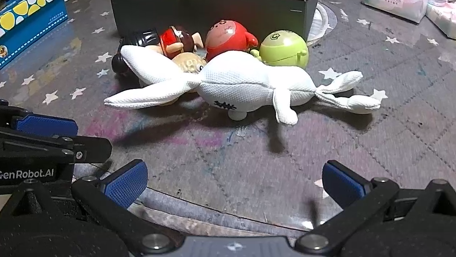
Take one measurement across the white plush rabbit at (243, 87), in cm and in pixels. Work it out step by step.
Physical size: about 5.5 cm
Endpoints: (240, 120), (247, 53)
Size in pixels = sqrt((247 - 240)^2 + (120 - 53)^2) = 67 px
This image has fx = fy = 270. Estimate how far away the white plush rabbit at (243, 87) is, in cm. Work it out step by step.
Depth = focal length * physical size / size in pixels = 270 * 5.5 / 67 = 22.2 cm
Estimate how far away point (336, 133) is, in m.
0.212
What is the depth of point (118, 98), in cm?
18.5
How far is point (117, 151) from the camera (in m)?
0.208
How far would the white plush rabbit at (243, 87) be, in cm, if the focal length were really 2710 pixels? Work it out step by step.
Depth = focal length * physical size / size in pixels = 2710 * 5.5 / 67 = 222.5 cm
